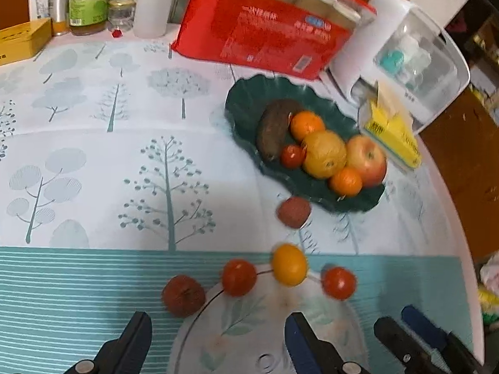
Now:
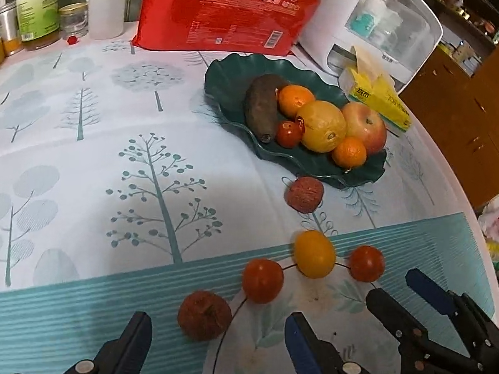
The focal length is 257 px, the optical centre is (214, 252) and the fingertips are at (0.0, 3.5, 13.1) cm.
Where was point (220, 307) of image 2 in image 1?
[197, 292]
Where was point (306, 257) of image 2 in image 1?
[281, 266]
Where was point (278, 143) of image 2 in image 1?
[281, 163]
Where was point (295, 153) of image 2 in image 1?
[295, 174]
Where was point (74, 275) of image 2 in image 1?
[86, 245]
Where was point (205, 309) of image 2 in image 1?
[183, 291]
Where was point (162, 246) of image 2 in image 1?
[161, 234]
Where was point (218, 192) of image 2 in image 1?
[218, 197]
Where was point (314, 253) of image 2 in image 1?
[289, 264]
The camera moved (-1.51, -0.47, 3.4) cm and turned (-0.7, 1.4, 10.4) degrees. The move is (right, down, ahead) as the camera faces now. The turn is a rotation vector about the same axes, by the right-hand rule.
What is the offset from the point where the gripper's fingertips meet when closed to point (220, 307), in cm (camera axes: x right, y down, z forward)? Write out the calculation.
In image 1: (197, 292)
Lens distortion: small
Without the rotation = (197, 292) rotated by (0.7, -1.4, -10.4) degrees = (198, 292)
Shift in x = 198 − 220 = -22 px
Pixels from centre = 198 − 214 = -16 px
Depth = (focal length × move right − pixels from centre × move ahead) / shift = (257 × (-1.51) − (-16) × 3.4) / (-22) = (-388.07 − (-54.4)) / (-22) = -333.67 / (-22) = 15.2 cm
Right of the camera = (x − centre x) × depth / focal length = (220 − 214) × 15.2 / 257 = 0.4 cm
Down from the camera = (y − centre y) × depth / focal length = (307 − 252) × 15.2 / 257 = 3.3 cm
Offset = (right, down, depth) − fingertips = (0.4, 3.3, 15.2) − (0.0, 3.5, 13.1) = (0.4, -0.2, 2.1) cm
Between the fingers? no
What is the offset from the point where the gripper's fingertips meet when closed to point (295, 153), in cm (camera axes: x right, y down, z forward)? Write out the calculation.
In image 1: (295, 174)
Lens distortion: too large to triangulate
Depth by eye ≈ 23.9 cm
Right of the camera ≈ 8.2 cm
Down from the camera ≈ -10.1 cm
Offset = (right, down, depth) − fingertips = (8.2, -10.1, 23.9) − (0.0, 3.5, 13.1) = (8.2, -13.6, 10.8) cm
Between the fingers? no
